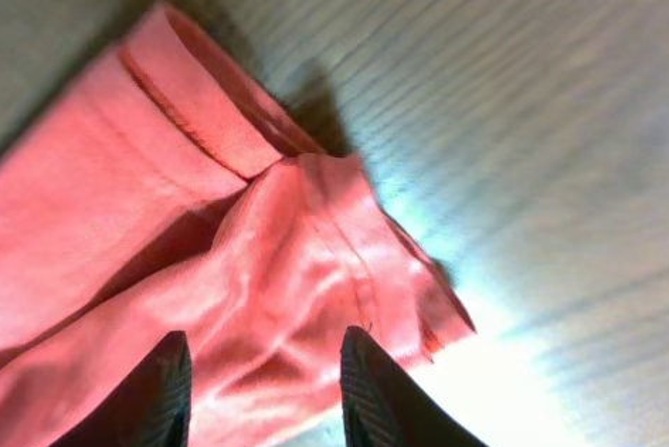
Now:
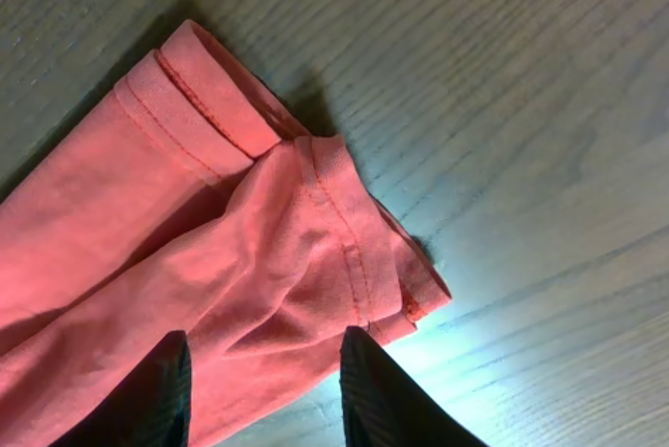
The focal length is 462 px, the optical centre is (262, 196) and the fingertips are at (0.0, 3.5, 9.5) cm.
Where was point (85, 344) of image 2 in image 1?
[47, 393]
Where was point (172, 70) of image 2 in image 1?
[141, 72]
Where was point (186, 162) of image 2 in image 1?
[162, 185]
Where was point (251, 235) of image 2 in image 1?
[243, 265]
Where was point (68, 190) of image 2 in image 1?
[17, 218]
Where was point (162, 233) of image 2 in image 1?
[136, 266]
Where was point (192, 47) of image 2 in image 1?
[166, 43]
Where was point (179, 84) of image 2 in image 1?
[150, 91]
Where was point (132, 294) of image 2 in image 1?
[101, 340]
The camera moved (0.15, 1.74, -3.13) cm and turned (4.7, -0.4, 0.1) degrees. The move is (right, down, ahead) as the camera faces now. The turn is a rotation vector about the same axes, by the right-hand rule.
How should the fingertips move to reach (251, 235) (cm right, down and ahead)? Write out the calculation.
Match in image 1: (243, 265)
Lens distortion: small
Without the rotation = (243, 265) rotated by (-4.7, 0.4, -0.1) degrees = (246, 304)
Parallax in y = 304 - 235 = 69 px
Pixels from centre = 304 - 196 = 108 px
Depth = (focal length * move down - pixels from centre * move ahead) / parallax = (462 * 1.74 - 108 * (-3.13)) / 69 = (803.88 - (-338.04)) / 69 = 1141.92 / 69 = 16.5 cm
Right of the camera = (x - centre x) * depth / focal length = (251 - 262) * 16.5 / 462 = -0.4 cm
Down from the camera = (y - centre y) * depth / focal length = (235 - 196) * 16.5 / 462 = 1.4 cm
Offset = (right, down, depth) - fingertips = (-0.4, 1.4, 16.5) - (0.0, 3.5, 9.5) = (-0.4, -2.1, 7.0) cm
Between the fingers? no
